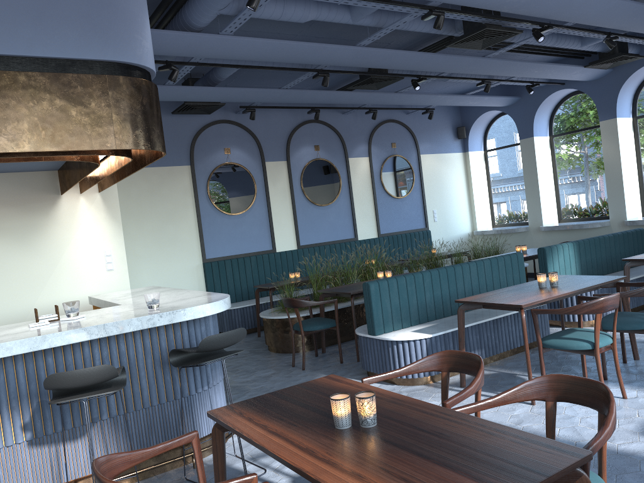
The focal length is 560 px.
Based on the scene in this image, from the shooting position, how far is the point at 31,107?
348cm

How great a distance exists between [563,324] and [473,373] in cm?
315

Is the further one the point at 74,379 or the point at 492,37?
the point at 492,37

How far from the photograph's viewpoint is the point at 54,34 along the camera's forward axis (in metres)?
3.56

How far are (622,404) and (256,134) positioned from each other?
271 inches

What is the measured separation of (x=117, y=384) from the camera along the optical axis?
323cm

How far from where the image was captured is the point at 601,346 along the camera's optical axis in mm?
4022

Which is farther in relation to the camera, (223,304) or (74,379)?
(223,304)

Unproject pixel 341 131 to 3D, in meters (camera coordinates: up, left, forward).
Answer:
(2.03, -0.36, 10.23)

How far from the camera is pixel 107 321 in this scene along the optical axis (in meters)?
3.47

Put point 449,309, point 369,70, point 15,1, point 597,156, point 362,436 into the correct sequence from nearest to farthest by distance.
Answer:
1. point 362,436
2. point 15,1
3. point 449,309
4. point 369,70
5. point 597,156

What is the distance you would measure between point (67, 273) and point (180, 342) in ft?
9.96

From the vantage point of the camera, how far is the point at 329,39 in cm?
726

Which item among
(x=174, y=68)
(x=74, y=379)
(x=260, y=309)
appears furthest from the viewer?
(x=260, y=309)

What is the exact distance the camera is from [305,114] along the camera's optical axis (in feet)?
32.2

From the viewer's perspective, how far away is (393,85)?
33.6ft

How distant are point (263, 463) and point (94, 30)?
10.1 feet

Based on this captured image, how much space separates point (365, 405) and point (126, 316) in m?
2.08

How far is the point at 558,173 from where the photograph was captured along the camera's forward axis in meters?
10.7

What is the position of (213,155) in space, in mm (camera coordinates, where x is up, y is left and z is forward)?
(1367, 1727, 8879)

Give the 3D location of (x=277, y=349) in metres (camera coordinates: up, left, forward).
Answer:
(-1.35, 0.55, 6.95)

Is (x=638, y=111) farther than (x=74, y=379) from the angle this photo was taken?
Yes

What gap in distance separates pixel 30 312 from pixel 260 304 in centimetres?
340
